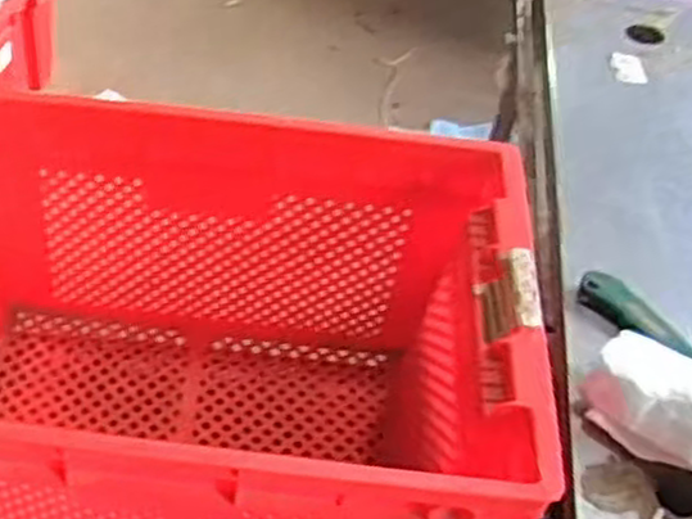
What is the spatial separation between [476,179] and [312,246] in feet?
0.67

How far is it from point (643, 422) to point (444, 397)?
0.17 metres

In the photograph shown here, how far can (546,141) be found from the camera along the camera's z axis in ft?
4.02

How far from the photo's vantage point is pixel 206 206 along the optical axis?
3.489ft

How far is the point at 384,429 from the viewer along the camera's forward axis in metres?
1.10

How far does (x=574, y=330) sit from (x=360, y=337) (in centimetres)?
27.3

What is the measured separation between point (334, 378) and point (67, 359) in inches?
12.80

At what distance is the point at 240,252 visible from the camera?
1.11 m

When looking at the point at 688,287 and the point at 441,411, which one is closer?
the point at 441,411

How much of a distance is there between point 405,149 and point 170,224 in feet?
0.90

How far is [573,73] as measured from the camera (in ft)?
4.17

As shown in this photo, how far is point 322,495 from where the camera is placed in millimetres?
739

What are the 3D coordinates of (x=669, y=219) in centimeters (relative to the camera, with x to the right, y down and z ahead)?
(34.6, -3.9, 112.3)

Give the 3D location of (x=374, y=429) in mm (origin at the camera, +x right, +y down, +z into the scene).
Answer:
(30, 199, 1108)

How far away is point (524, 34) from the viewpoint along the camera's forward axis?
55.73 inches

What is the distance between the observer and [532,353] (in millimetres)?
809

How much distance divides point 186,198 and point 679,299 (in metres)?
0.53

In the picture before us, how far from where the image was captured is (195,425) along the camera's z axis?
1.08 m

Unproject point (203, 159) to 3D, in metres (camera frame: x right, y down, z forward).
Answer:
(-0.155, -0.105, 1.025)

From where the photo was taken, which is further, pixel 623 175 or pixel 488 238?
pixel 623 175
